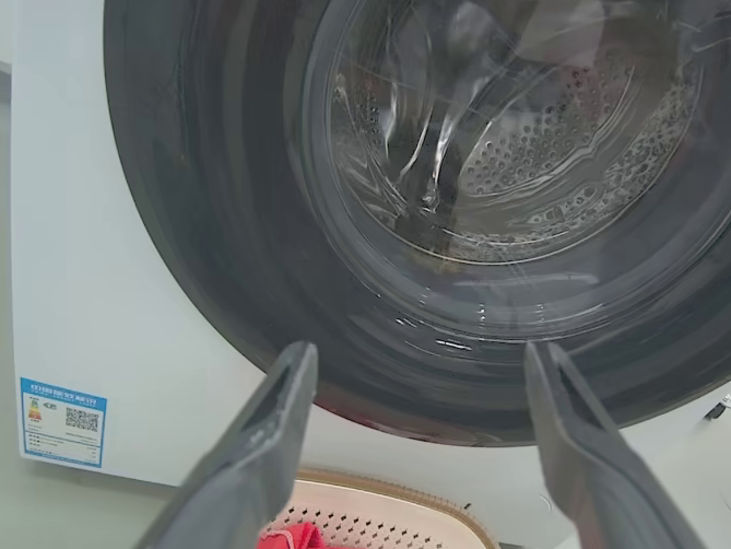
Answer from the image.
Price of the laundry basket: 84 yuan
Prompt: Assess if the basket located at (416, 547) is at a larger distance from the camera than pixel (196, 121). Write 1 for yes and 0 for no.
Response: 1

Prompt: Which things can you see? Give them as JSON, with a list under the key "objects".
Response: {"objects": ["washing machine", "label with a QR code", "basket", "red cloth", "gripper fingers"]}

Prompt: How much distance lies between the basket located at (416, 547) and pixel (633, 215), point to point?
Response: About 0.363 m

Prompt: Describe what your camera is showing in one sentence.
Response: My two gripper fingers are in front of a white front-loading washing machine with a dark round door, with a pale basket holding something red below it.

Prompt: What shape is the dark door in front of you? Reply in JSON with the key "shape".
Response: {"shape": "round"}

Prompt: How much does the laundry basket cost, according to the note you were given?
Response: The laundry basket costs 84 yuan.

Prompt: Quick one: depth of pixel (514, 316)?
Response: About 0.426 m

